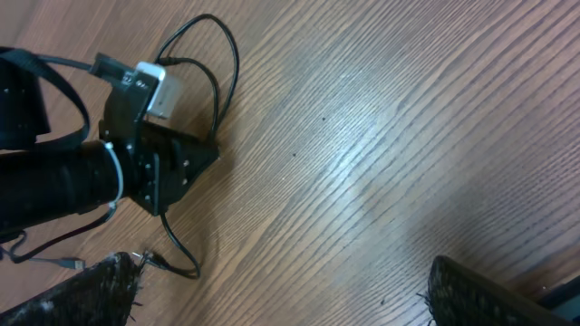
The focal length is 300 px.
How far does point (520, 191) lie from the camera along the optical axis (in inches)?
9.90

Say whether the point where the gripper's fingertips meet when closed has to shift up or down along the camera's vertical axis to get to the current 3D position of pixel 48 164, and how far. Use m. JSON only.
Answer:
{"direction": "up", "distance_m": 0.033}

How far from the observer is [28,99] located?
0.650 feet

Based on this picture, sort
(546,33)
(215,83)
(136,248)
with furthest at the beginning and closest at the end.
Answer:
(136,248) → (215,83) → (546,33)

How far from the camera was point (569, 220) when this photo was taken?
0.240m

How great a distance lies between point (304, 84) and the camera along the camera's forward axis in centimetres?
32.2

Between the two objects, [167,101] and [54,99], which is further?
[54,99]

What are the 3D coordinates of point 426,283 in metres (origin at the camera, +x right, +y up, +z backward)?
(0.133, -0.117, -0.279)

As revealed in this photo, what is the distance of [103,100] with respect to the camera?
434 mm

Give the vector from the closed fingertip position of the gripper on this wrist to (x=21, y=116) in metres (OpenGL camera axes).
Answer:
(-0.178, 0.065, -0.101)

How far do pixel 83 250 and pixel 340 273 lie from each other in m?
0.398

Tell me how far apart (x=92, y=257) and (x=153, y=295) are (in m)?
0.126

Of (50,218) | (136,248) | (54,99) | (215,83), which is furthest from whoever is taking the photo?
(54,99)

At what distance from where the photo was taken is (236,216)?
1.157 ft

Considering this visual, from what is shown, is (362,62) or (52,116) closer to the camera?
(362,62)

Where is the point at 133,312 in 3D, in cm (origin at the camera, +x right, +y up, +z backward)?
(-21.9, -21.6, -41.4)

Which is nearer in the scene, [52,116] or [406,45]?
[406,45]

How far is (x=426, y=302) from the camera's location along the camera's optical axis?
27.9 centimetres

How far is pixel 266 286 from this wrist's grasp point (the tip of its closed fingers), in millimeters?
269

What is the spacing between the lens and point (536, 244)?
0.248m

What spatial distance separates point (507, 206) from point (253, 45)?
0.305 m

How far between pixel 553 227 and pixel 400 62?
194 millimetres

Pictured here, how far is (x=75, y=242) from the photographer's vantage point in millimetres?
458

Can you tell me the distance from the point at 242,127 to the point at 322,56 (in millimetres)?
121

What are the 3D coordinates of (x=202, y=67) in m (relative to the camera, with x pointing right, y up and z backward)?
(-0.106, 0.118, -0.368)

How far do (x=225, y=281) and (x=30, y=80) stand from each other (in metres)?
0.277

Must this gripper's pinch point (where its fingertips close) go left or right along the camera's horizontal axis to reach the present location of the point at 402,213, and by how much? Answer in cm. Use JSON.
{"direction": "right", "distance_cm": 11.3}
